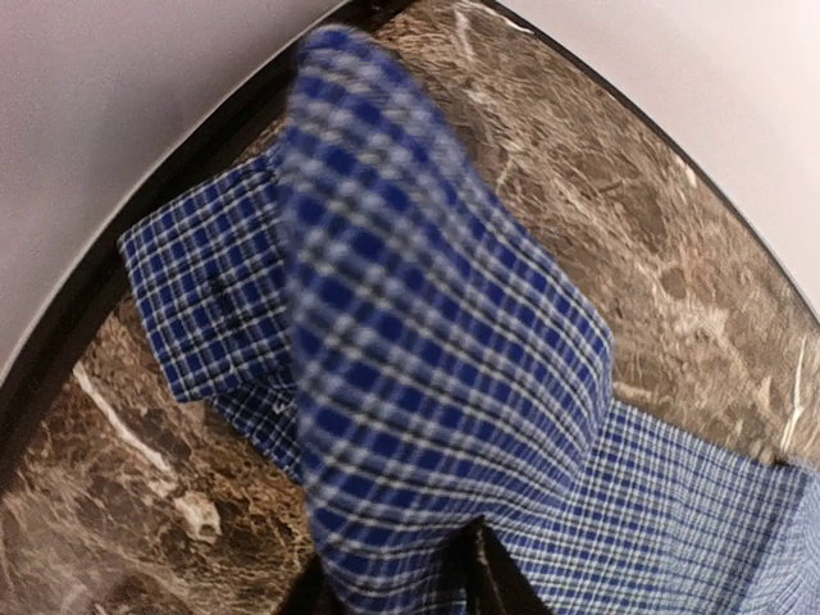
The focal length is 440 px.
Query: Relative to my fingertips, how far to the side is the checked cloth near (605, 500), in cm? Just the number. Positive means right.
Result: 6.8
Query: I need the approach-axis distance from the fingertips to the checked cloth. Use cm. Just the number.
Result: 3.0
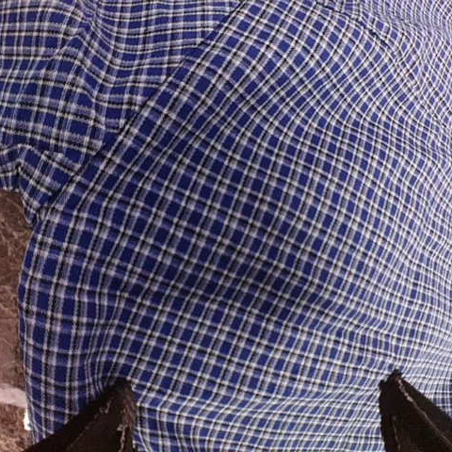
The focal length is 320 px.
Query: Relative to my fingertips, how far to the side is the shirt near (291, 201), in cm? Just the number. Positive means right.
Result: 1.2
Query: I need the approach-axis distance from the fingertips to the shirt. Use cm. Just the number.
Result: 4.9
